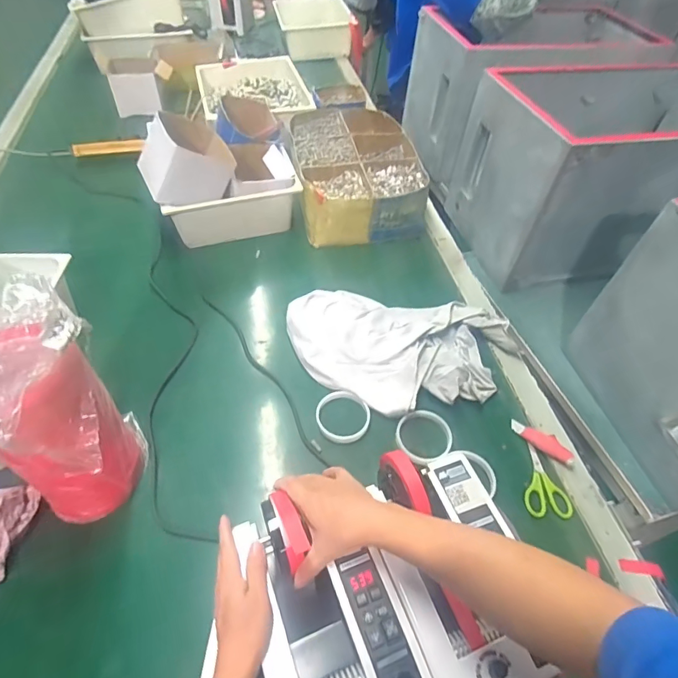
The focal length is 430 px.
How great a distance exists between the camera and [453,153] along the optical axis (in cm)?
103.8

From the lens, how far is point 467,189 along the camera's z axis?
96.6 centimetres

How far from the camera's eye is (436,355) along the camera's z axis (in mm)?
725

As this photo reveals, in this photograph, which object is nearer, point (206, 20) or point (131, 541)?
point (131, 541)

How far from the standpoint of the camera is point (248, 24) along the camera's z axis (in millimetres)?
1826

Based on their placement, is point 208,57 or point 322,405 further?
point 208,57

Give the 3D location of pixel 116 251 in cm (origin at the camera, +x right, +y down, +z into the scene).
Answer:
(-44.7, -17.7, 87.4)

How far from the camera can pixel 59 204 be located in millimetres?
925

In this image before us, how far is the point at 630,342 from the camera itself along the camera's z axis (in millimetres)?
656

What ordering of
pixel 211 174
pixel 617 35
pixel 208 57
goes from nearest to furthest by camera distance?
pixel 211 174
pixel 617 35
pixel 208 57

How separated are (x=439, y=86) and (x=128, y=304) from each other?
88.1cm

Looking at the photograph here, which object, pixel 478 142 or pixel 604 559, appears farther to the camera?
pixel 478 142

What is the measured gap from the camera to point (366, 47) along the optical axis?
6.112ft

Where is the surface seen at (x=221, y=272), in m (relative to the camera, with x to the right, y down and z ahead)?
(-0.245, -0.139, 0.904)

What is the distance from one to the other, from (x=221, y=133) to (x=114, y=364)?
0.559 meters

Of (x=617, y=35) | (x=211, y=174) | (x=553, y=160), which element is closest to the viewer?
(x=553, y=160)

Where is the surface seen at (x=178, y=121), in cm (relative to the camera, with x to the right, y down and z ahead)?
(-31.5, -42.7, 85.2)

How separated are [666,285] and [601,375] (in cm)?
17.9

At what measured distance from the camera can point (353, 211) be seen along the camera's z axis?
35.35 inches

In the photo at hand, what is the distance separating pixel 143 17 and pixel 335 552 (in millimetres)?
1791

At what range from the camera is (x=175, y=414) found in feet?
2.232

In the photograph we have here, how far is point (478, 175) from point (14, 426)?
890 mm

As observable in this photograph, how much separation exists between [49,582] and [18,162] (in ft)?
3.227
